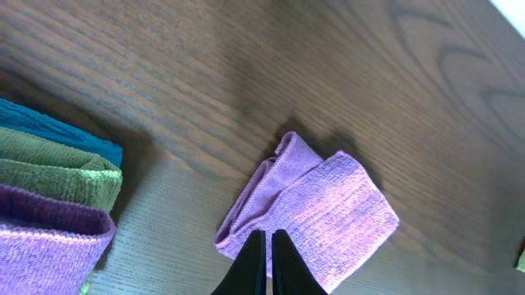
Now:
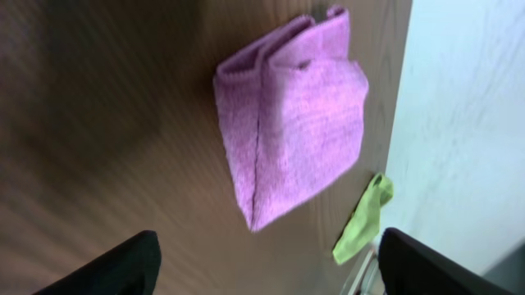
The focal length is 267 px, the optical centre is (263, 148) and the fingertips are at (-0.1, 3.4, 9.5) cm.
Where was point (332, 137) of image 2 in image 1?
[346, 224]
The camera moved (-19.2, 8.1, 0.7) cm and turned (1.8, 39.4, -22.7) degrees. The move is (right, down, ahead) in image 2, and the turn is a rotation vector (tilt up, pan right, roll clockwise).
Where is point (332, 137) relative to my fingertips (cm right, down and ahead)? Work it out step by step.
Match in image 1: (346, 224)
Lens distortion: small
Without the rotation = (346, 224) rotated by (-1.8, -39.4, 22.7) degrees = (117, 228)
Disparity in x = 117 − 332 = -215 px
Pixels from centre = 117 − 263 = -146 px
Depth = (focal length × move right − pixels from centre × move ahead) ÷ disparity = (267 × (-19.2) − (-146) × 0.7) ÷ (-215) = (-5126.4 − (-102.2)) ÷ (-215) = -5024.2 ÷ (-215) = 23.4 cm
Right of the camera = (x − centre x) × depth ÷ focal length = (332 − 263) × 23.4 ÷ 267 = 6.0 cm
Down from the camera = (y − centre y) × depth ÷ focal length = (137 − 148) × 23.4 ÷ 267 = -1.0 cm
Offset = (right, down, depth) − fingertips = (6.0, -1.0, 23.4) − (-0.1, 3.4, 9.5) = (6.1, -4.4, 13.9) cm
If I closed now, would that point be between the fingertips? no
